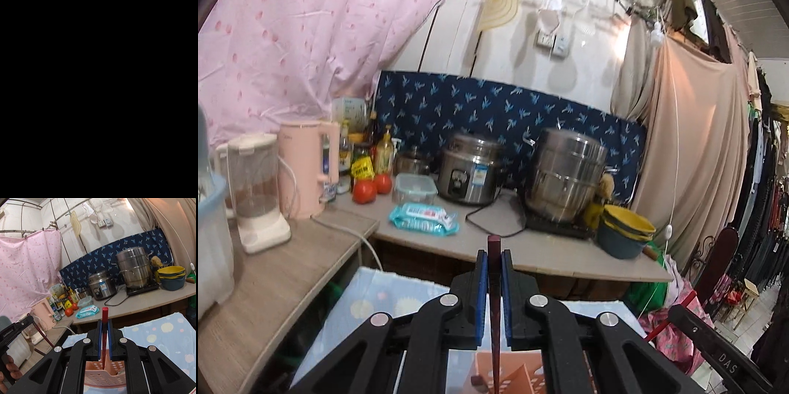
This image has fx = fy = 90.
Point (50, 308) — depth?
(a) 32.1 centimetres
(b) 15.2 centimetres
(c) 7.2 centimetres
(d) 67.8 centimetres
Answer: (d)
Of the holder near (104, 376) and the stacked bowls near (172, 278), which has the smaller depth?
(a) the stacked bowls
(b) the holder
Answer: (b)
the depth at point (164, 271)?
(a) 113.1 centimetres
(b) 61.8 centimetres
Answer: (b)
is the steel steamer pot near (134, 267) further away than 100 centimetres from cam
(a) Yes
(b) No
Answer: (b)
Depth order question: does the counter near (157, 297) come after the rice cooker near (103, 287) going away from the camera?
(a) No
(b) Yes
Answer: (a)
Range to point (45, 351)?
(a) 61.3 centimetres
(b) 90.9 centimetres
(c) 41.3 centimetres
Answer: (c)
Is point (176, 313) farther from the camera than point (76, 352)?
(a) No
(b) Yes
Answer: (b)
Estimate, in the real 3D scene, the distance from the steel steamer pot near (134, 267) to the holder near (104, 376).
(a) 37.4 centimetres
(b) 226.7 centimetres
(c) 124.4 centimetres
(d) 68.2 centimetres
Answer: (d)
